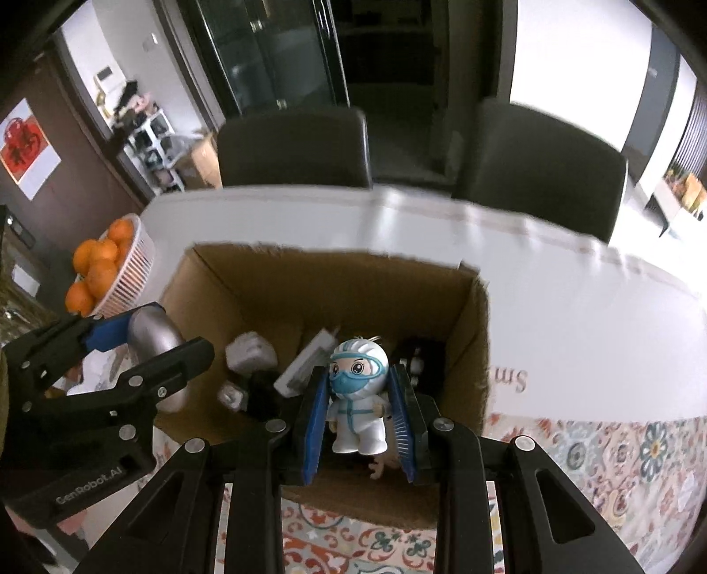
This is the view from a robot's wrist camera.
Input: Where along the depth axis is the computer mouse at x=154, y=342, counting from the camera, in cm?
Output: 10.8
Input: Where along the depth axis is the blue mask at x=350, y=383, counting from the camera, in cm?
Output: 10.5
Input: Where along the depth axis is point x=526, y=380, counting from the camera, in cm?
Output: 25.5
Input: Where along the depth axis is point x=286, y=273, counting from the camera, in cm?
Output: 21.0
Input: Where along the depth axis is point x=286, y=527, counting from the camera, in cm?
Output: 21.5
Input: Where along the depth axis is point x=447, y=368, counting from the camera, in cm?
Output: 23.0
Input: Which object has the greater depth, point x=283, y=81 or point x=567, y=202?
Output: point x=283, y=81
